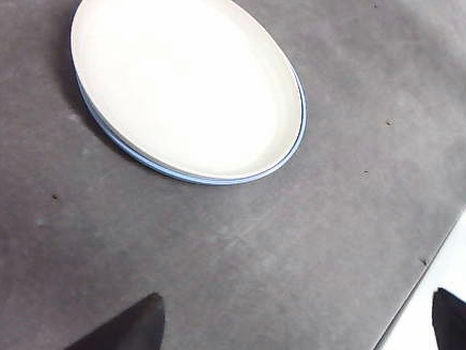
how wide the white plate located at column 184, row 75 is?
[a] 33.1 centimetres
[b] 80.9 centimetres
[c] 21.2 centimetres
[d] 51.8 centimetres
c
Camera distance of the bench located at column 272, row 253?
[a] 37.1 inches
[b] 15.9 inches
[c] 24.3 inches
b
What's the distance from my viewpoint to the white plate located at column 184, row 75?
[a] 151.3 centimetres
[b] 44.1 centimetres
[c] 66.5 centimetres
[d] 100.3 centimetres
b
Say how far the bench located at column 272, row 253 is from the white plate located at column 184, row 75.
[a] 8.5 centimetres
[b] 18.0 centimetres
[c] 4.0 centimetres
b
